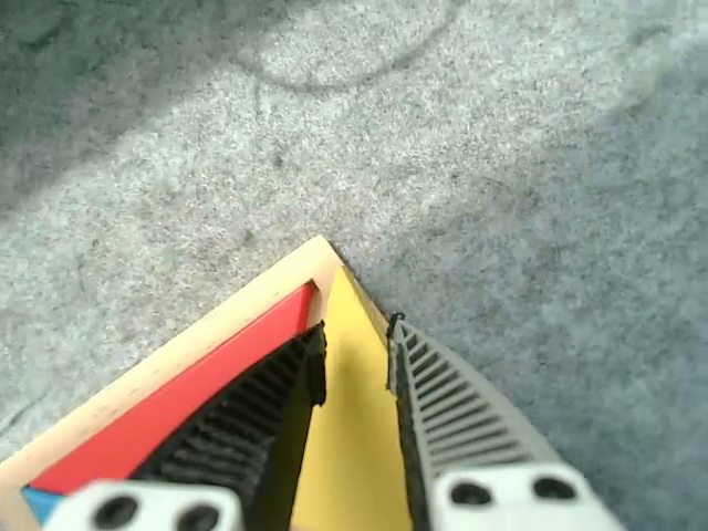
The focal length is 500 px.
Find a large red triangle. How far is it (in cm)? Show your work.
Pixel: (114, 453)
Opposite edges: (57, 494), (307, 313)
Size in the image = √((307 − 57)² + (494 − 313)²) = 309 px
Actual size ≈ 8.5 cm
Depth = focal length × actual size / size in the image = 500 × 8.5 / 309 = 13.8 cm
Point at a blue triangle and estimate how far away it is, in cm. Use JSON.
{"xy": [42, 502], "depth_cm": 13.9}
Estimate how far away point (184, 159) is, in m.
0.158
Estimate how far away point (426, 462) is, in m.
0.081
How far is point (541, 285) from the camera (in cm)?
14.3
